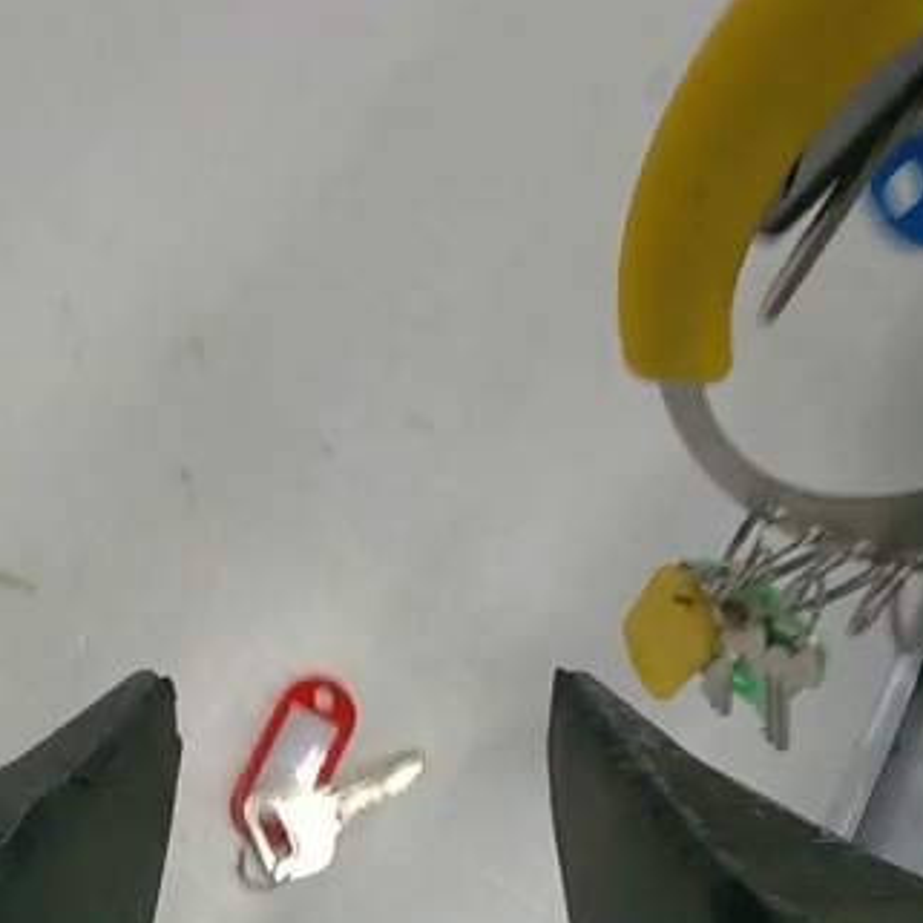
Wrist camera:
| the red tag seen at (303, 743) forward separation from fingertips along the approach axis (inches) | 2.9 |
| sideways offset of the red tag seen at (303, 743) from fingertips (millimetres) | left: 18 |
